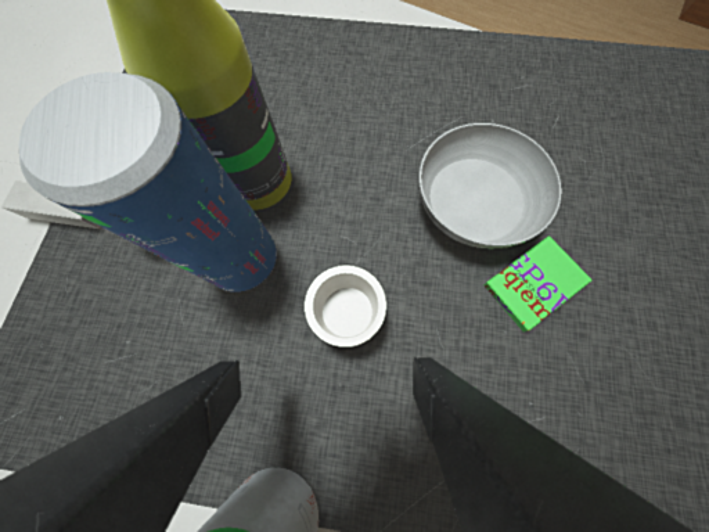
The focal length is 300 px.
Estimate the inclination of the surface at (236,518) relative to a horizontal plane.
90°.
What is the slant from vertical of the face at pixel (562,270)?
90°.
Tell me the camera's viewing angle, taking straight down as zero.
17°.
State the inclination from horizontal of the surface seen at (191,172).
90°.
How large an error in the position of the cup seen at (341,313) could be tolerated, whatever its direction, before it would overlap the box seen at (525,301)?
3.0 inches.
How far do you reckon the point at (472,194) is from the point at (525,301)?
3.4 inches.
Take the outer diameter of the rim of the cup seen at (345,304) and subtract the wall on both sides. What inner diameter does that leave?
1.5 inches.
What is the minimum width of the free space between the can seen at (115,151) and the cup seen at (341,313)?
1.5 inches.
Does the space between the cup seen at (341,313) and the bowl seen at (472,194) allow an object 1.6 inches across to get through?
Yes.
